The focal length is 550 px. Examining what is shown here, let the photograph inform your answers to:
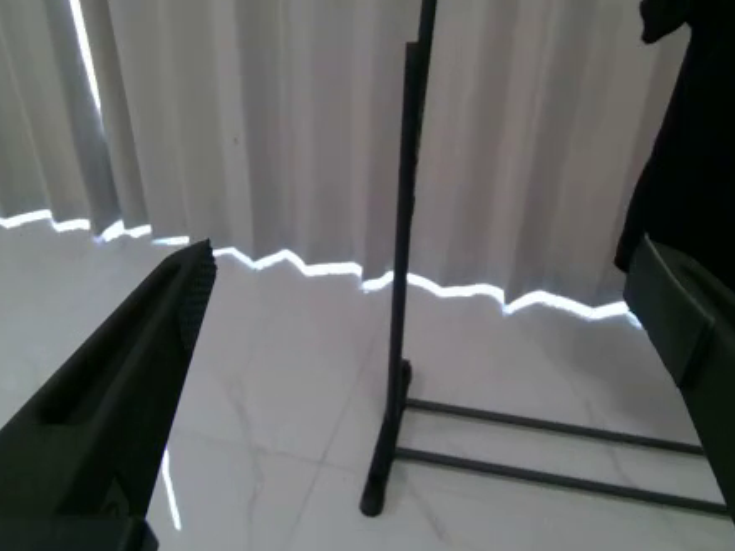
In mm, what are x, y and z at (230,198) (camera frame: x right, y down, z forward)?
(-413, -233, 1662)

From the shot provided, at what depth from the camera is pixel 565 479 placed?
1049 mm

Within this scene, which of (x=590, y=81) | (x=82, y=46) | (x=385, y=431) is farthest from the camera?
(x=82, y=46)

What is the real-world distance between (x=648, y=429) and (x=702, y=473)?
131mm

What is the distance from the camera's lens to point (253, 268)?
1654 mm

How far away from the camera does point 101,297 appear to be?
4.945 feet

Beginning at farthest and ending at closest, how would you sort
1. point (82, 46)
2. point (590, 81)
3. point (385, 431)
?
point (82, 46) > point (590, 81) > point (385, 431)

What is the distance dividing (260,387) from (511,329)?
67.2cm

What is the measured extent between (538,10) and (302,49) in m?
0.587

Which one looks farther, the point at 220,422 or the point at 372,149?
the point at 372,149

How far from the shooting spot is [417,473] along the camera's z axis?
41.73 inches

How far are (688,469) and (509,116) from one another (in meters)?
0.905

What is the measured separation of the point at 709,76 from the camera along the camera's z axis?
0.788 meters

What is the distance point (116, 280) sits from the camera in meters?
1.579

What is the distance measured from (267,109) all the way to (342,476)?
0.994 metres

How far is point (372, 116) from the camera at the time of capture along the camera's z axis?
1.437 m

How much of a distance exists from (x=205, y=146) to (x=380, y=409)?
93.0cm

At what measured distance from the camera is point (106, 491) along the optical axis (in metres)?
0.131

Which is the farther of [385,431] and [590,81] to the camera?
[590,81]

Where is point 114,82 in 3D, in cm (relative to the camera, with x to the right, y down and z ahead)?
(-74.0, -56.6, 160.1)

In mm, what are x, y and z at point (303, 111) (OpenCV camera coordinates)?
(-170, -447, 1484)

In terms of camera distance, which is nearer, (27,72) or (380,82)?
(380,82)

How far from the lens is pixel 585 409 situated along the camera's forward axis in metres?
1.215
